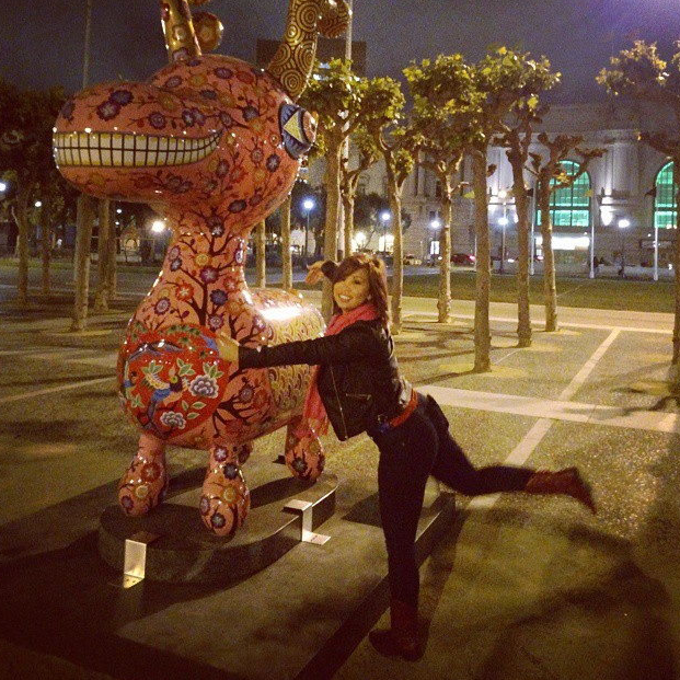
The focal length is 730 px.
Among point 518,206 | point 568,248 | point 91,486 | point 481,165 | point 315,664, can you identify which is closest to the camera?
point 315,664

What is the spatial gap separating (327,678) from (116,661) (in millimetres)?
821

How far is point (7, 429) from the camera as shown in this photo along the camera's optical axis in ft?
21.7

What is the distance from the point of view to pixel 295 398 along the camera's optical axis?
3.80 m

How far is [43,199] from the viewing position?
19.6 metres

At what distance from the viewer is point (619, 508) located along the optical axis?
16.1ft

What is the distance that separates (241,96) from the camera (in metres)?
3.42

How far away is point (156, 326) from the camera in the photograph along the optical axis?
11.1ft

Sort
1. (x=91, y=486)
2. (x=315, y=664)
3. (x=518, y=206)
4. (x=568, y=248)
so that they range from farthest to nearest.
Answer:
(x=568, y=248)
(x=518, y=206)
(x=91, y=486)
(x=315, y=664)

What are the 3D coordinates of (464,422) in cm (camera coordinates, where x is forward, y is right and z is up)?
(729, 124, -82)

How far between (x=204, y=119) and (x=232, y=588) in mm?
2087

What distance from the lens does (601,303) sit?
23.2 metres

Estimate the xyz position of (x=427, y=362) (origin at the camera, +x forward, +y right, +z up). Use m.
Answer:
(10.88, 1.30, -0.34)

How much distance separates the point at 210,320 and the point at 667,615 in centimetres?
254

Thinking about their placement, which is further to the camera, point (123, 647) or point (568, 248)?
point (568, 248)

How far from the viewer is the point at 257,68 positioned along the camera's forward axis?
3.64 metres

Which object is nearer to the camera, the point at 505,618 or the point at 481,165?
the point at 505,618

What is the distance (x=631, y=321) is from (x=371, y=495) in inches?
593

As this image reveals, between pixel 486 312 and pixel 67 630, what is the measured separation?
26.6 feet

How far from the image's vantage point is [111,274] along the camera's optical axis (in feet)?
61.8

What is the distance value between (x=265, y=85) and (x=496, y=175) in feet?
240

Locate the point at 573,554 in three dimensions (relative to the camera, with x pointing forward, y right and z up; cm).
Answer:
(413, 131, -121)

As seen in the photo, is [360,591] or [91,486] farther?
[91,486]
